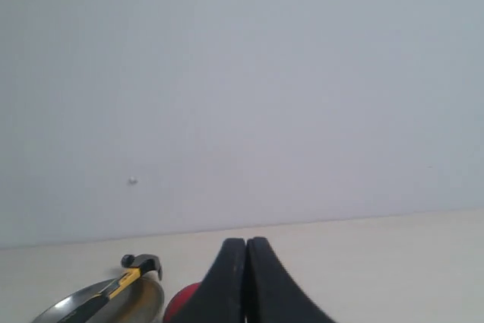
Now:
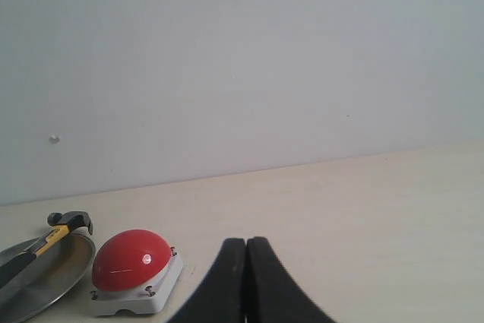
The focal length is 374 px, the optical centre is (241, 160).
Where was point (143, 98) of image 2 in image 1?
[213, 146]
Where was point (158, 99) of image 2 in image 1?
[228, 147]
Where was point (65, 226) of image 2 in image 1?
[137, 270]
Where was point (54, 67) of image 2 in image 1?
[135, 117]
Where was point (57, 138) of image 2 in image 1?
[135, 180]
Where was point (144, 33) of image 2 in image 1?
[218, 85]
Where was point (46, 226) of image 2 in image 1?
[119, 268]
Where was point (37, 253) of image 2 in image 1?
[110, 296]
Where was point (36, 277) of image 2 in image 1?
[108, 320]
